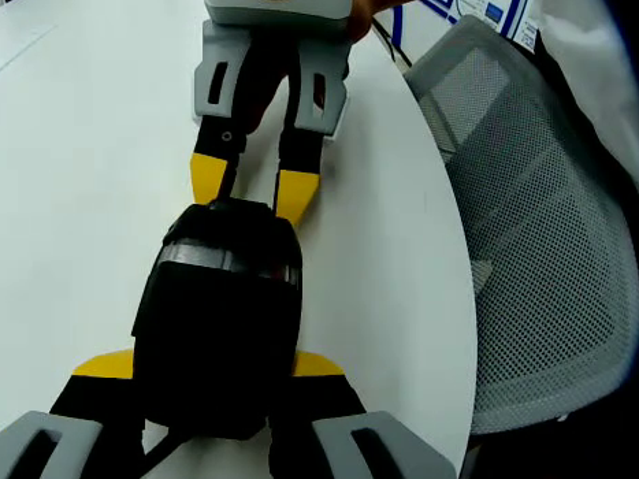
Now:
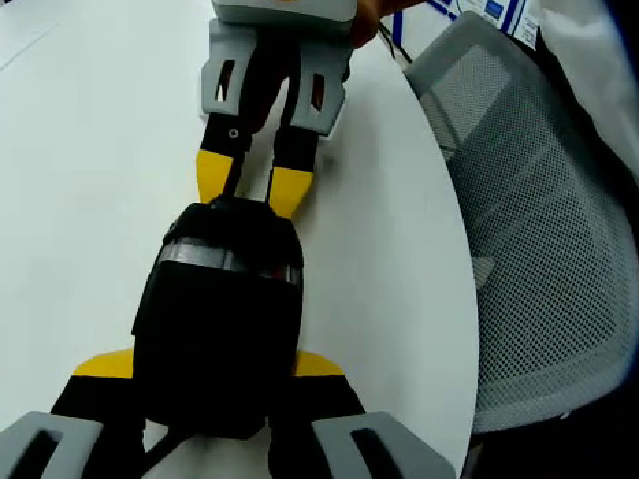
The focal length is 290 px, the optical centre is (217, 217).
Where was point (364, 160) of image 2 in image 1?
[363, 162]
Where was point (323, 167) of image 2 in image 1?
[327, 169]
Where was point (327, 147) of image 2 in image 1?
[331, 148]
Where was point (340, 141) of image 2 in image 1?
[340, 143]
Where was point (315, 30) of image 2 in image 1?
[316, 33]
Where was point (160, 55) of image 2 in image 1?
[161, 56]
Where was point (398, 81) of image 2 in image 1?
[398, 84]
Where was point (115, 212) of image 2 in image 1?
[115, 213]
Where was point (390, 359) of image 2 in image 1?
[389, 360]
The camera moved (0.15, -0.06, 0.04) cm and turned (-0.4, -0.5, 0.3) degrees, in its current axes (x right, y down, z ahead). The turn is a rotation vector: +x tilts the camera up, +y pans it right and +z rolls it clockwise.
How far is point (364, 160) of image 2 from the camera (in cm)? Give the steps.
In image 1: (363, 162)
Lens distortion: too large to triangulate
Depth by eye ~ 21.3 cm
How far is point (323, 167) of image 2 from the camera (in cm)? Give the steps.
In image 1: (327, 169)
Lens distortion: too large to triangulate
Depth by eye ~ 20.6 cm
